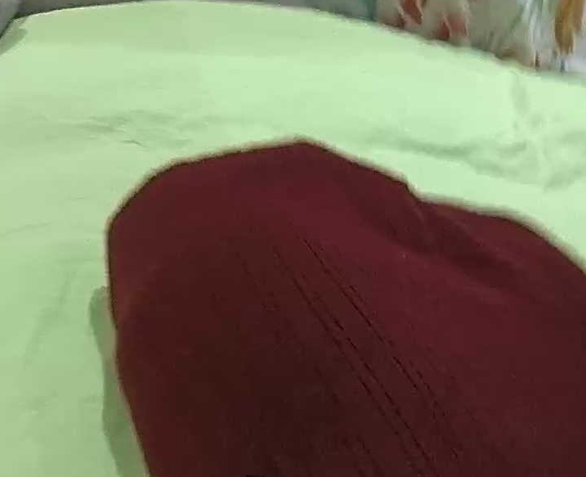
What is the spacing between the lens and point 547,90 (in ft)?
1.65

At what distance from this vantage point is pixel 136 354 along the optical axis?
0.17m

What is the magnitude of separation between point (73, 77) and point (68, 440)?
1.000 ft

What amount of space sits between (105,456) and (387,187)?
0.568ft

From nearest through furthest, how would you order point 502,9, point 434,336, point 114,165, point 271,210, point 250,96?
point 434,336
point 271,210
point 114,165
point 250,96
point 502,9

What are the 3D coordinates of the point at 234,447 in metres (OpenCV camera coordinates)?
(-0.018, 0.055, 0.129)

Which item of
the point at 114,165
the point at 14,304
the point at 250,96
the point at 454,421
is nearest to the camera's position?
the point at 454,421

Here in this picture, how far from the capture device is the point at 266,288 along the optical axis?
154 mm

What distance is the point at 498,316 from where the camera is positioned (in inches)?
6.97

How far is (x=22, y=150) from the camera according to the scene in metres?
0.32

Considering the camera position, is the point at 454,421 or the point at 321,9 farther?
the point at 321,9

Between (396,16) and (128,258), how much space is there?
45.4cm

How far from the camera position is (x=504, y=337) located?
0.541ft

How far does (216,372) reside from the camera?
14.3 cm

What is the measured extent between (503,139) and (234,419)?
379 mm

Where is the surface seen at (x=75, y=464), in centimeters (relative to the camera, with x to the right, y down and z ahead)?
(-8.9, 8.0, 17.1)

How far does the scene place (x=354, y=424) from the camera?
12.3 cm

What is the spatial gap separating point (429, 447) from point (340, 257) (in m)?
0.07

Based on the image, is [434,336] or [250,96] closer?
[434,336]

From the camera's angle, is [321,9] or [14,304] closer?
[14,304]

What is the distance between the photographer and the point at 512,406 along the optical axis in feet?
0.44

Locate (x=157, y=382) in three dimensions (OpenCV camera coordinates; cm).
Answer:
(-4.5, 4.3, 15.4)

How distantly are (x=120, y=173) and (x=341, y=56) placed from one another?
0.24 m
